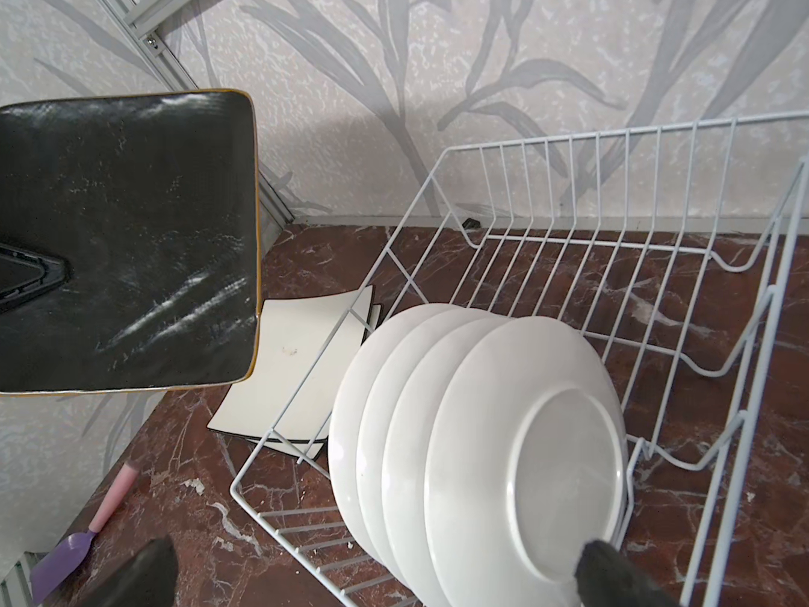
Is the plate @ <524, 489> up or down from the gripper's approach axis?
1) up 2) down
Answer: 2) down
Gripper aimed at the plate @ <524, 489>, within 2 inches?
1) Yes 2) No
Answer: 2) No
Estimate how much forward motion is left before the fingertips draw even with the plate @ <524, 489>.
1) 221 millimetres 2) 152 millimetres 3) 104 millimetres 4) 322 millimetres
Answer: 3) 104 millimetres
